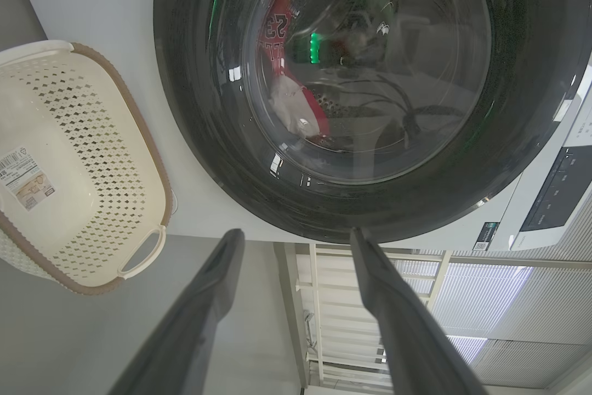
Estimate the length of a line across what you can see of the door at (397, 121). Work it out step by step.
True size ≈ 43.0 cm
Opposite edges: (176, 121), (557, 121)
Size in the image = 557 − 176 = 381 px
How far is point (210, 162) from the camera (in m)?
0.365
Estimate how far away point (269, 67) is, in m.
0.398
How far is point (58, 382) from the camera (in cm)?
38.8
